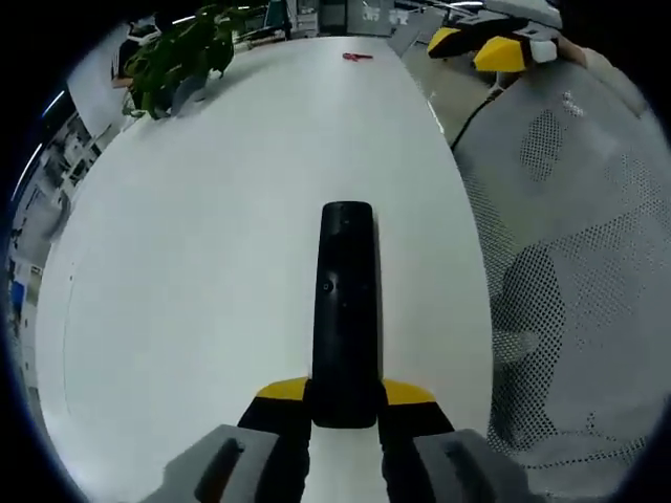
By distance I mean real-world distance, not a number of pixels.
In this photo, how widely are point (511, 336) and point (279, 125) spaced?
345 millimetres

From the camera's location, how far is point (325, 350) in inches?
4.66

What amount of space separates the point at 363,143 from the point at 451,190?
108 millimetres

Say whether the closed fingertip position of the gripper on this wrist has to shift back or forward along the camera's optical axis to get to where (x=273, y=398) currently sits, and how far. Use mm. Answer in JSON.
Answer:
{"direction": "back", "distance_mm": 49}

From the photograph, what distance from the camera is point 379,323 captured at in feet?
0.468

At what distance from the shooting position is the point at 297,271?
0.514 feet

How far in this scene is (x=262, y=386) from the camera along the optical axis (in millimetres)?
125

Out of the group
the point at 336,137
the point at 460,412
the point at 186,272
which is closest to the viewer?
the point at 460,412

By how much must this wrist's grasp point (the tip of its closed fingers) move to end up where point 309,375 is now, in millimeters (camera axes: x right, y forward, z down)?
(-21, 5, 17)

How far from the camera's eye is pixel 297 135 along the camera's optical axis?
22.3 cm

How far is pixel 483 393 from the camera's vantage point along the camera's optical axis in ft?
0.394

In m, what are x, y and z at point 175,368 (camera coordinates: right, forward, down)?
(-0.136, 0.124, 0.078)

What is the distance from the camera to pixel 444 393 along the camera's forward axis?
123mm

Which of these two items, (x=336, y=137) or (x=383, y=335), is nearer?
(x=383, y=335)

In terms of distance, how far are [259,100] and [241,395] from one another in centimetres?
42.6

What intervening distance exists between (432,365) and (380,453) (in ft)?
0.232

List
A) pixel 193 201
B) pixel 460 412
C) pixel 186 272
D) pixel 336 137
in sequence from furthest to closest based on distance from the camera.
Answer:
1. pixel 336 137
2. pixel 193 201
3. pixel 186 272
4. pixel 460 412

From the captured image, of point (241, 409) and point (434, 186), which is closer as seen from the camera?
point (241, 409)

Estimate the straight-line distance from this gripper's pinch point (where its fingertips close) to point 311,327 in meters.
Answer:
0.030

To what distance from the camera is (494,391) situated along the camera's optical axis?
12.6 centimetres

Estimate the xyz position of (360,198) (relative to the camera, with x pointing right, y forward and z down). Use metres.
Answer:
(0.011, 0.183, -0.062)

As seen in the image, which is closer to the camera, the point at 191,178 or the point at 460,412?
the point at 460,412

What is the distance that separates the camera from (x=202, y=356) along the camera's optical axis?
13.0 cm

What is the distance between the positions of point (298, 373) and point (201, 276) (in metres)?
0.111

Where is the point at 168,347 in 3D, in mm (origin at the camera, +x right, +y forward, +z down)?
(-147, 130, 63)

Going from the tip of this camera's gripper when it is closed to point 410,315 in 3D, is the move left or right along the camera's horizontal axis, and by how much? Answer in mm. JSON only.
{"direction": "right", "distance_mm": 46}

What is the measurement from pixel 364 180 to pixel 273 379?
17.9cm
